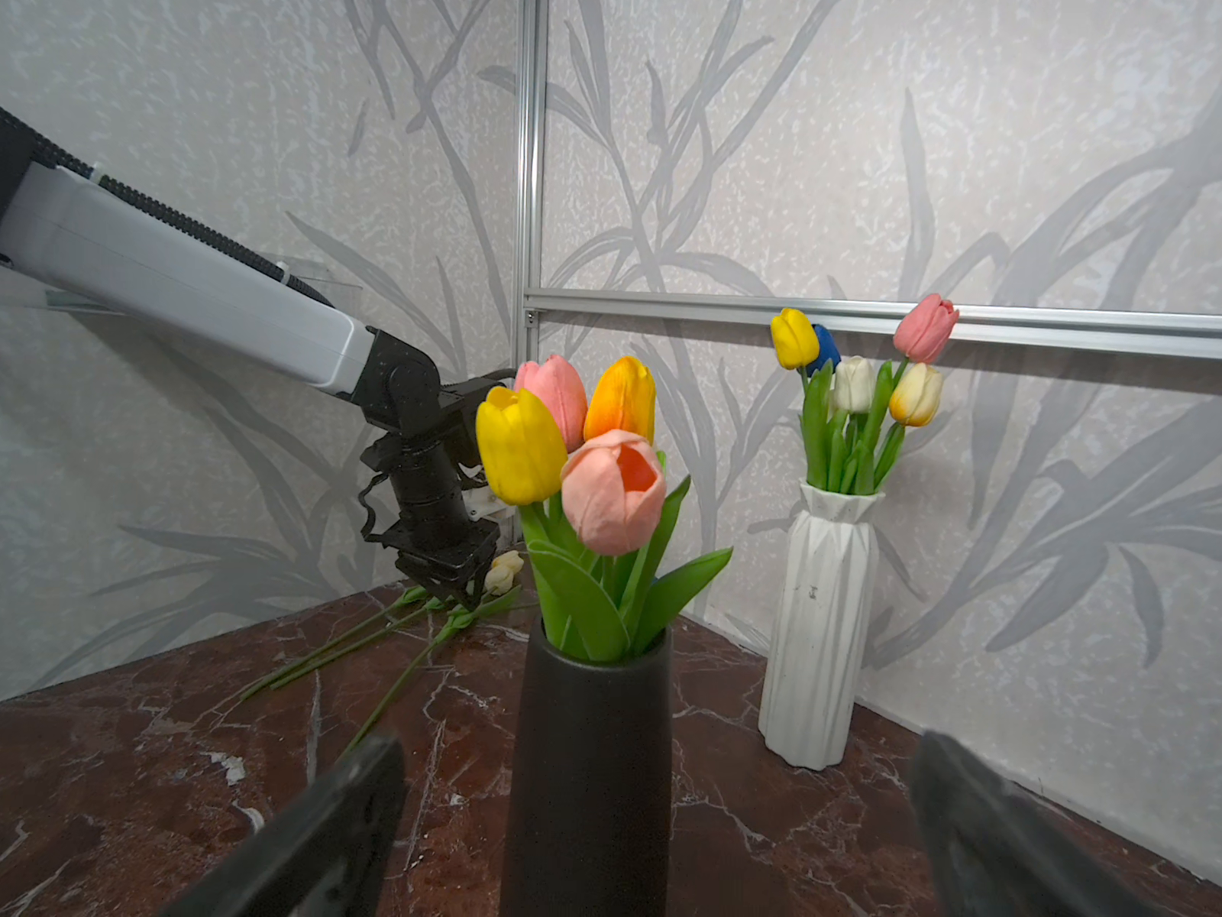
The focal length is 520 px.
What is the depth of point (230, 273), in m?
0.324
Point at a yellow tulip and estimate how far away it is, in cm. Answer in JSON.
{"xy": [520, 441], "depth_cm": 20.0}
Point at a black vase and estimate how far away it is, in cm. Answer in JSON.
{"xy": [586, 854], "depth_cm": 24.2}
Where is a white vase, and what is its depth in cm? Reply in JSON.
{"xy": [816, 660], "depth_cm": 44.7}
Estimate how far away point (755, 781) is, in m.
0.452
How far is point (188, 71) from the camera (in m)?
0.536
